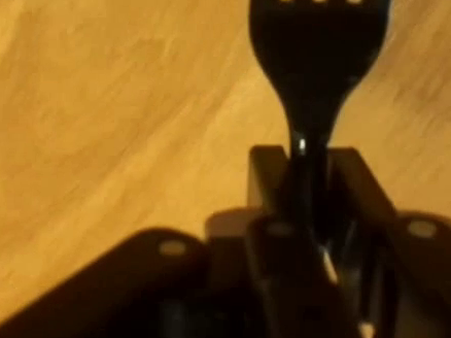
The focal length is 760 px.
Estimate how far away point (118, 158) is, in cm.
27.4
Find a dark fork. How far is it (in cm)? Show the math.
Location: (316, 38)
Edge pixels: (250, 2), (387, 18)
Span in the image = sqrt((387 - 250)^2 + (18 - 2)^2) = 138 px
Physical span: about 2.8 cm
Distance from the camera = focal length * physical span / span in the image = 760 * 2.8 / 138 = 15.4 cm
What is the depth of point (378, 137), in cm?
27.2
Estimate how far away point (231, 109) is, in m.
0.268
